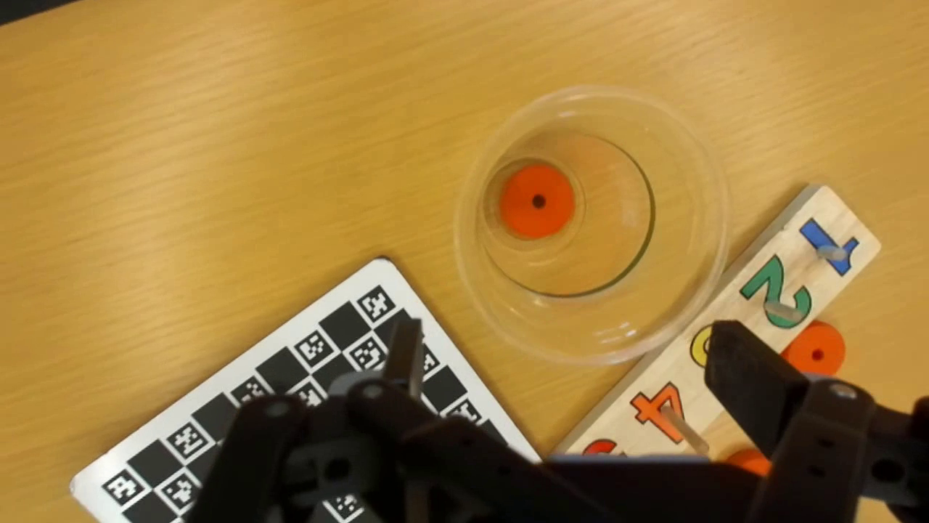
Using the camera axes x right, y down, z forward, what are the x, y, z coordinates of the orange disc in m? 0.038, -0.024, 0.280
